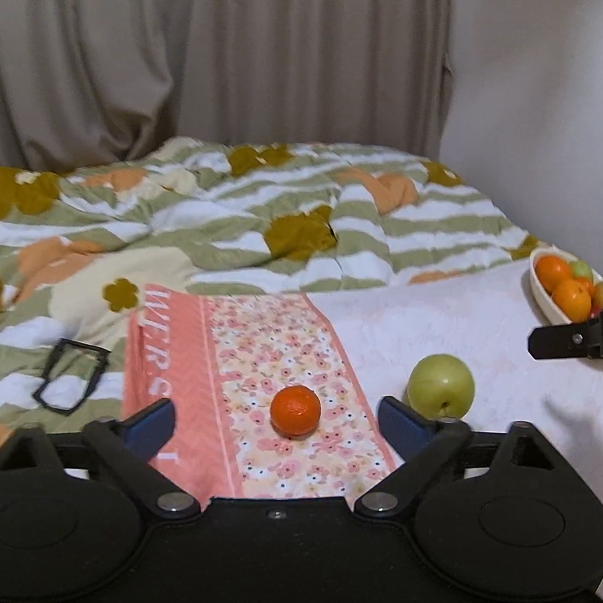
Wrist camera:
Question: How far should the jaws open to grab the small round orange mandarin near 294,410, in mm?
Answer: I'd say 37 mm.

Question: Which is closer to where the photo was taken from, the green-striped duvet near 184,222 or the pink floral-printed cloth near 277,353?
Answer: Pretty sure it's the pink floral-printed cloth.

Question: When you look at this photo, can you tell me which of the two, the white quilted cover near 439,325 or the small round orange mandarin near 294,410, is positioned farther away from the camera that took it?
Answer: The white quilted cover, I'd say.

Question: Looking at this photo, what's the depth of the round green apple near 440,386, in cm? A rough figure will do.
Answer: Somewhere near 22 cm.

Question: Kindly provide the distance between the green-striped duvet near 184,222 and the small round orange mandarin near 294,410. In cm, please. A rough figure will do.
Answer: 64 cm

